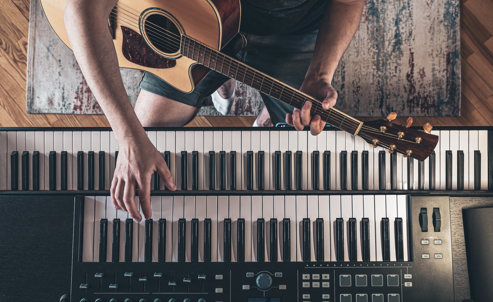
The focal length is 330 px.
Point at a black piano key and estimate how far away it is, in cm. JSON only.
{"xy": [103, 239], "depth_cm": 68.0}
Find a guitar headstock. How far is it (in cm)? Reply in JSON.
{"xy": [400, 137], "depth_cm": 68.4}
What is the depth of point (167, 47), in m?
0.75
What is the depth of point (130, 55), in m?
0.78
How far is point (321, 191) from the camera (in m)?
0.70
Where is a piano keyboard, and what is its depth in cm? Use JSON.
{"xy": [249, 229], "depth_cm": 68.9}
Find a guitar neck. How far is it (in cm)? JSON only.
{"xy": [264, 83], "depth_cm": 71.7}
